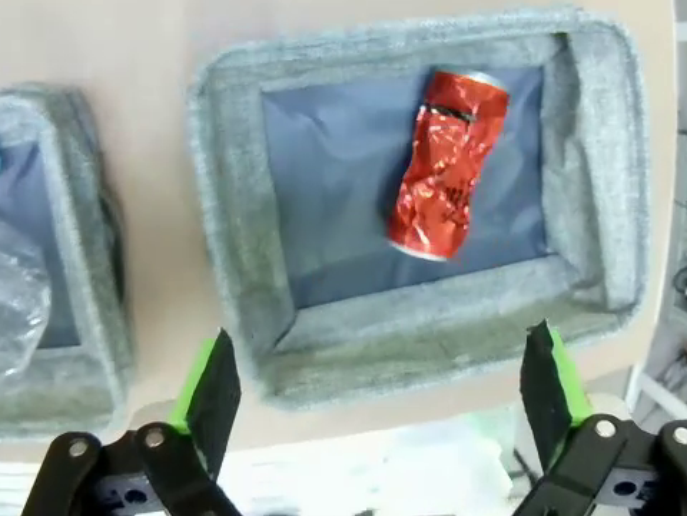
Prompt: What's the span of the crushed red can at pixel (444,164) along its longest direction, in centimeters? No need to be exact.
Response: 12 cm.

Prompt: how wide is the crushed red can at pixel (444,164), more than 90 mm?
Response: No.

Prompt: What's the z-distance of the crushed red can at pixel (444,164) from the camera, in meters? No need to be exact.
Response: The camera is 0.33 m from the crushed red can at pixel (444,164).

